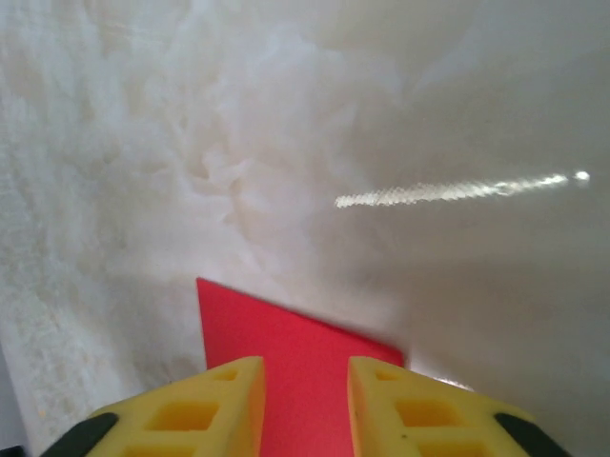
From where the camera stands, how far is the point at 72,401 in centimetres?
32.9

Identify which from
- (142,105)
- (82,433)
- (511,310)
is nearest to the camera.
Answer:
(82,433)

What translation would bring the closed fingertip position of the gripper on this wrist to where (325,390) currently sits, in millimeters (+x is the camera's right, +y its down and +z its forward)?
(6, 15, 26)

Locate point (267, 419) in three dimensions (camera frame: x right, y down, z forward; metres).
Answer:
(-0.015, 0.072, 0.143)

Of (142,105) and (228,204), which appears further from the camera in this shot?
(142,105)

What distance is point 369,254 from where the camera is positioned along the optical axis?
0.323 feet

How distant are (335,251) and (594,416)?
6.6 cm

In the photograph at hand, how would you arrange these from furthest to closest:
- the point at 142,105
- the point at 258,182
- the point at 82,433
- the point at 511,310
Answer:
the point at 142,105
the point at 258,182
the point at 511,310
the point at 82,433

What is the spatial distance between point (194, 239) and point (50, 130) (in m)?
0.15

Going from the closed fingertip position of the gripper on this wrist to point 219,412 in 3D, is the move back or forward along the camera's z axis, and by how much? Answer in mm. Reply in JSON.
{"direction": "back", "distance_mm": 29}

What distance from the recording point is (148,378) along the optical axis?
209 mm

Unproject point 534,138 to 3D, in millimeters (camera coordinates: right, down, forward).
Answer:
(43, -18, 70)

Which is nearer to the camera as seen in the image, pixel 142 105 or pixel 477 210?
pixel 477 210

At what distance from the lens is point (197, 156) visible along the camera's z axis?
0.445 feet

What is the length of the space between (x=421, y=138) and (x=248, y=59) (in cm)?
5.9

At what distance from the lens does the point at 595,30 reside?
0.201 feet

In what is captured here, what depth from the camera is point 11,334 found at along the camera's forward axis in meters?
0.44

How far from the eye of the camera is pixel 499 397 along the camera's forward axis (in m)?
0.08

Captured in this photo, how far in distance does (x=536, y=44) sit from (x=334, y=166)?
0.05 meters

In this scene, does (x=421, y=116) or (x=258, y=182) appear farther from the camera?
(x=258, y=182)

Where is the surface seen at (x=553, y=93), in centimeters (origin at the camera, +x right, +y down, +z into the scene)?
(4.4, -2.5, 6.6)

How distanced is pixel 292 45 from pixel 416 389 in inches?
3.49

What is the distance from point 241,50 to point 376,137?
0.173ft

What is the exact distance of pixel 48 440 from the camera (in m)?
0.44

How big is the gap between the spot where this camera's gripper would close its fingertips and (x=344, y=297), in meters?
0.02

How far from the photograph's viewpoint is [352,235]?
0.330ft

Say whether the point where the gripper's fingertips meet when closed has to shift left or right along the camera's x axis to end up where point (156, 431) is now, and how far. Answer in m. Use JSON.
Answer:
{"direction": "left", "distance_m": 0.024}
